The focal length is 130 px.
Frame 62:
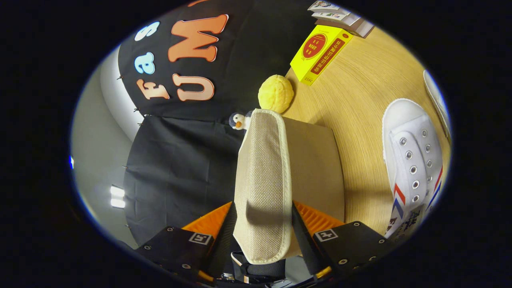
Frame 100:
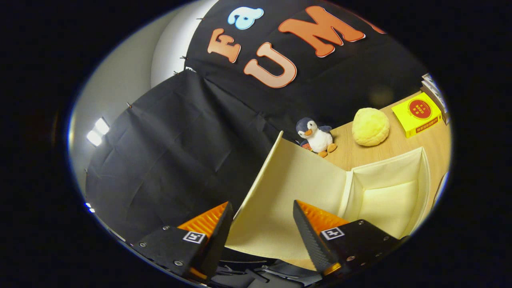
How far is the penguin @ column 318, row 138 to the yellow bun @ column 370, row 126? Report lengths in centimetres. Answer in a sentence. A string stretched from the penguin @ column 318, row 138 to the yellow bun @ column 370, row 126 would measure 26.7 centimeters.
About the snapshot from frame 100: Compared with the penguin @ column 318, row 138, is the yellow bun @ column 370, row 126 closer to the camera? yes
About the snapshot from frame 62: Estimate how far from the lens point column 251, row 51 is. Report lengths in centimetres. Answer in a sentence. Point column 251, row 51 has a depth from the camera of 48.4 centimeters.
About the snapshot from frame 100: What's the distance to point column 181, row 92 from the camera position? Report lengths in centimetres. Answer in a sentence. As far as I can tell, point column 181, row 92 is 80.4 centimeters from the camera.
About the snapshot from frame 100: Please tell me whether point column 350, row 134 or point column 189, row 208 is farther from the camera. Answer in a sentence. Looking at point column 350, row 134 and point column 189, row 208, the one further back is point column 189, row 208.
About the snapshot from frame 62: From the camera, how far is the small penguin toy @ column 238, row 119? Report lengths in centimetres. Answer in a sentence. The estimated depth of the small penguin toy @ column 238, row 119 from the camera is 66.4 centimeters.
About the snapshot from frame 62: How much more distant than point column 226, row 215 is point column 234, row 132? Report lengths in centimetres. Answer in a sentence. Along the optical axis, point column 234, row 132 is offset behind point column 226, row 215 by 106.3 centimeters.
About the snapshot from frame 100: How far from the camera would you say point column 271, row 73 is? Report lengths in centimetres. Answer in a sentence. The range from the camera to point column 271, row 73 is 68.4 centimeters.
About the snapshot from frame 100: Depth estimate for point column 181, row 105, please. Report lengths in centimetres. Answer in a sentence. The range from the camera to point column 181, row 105 is 78.5 centimeters.
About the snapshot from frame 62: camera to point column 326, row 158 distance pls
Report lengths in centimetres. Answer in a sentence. The estimated depth of point column 326, row 158 from the camera is 19.9 centimeters.
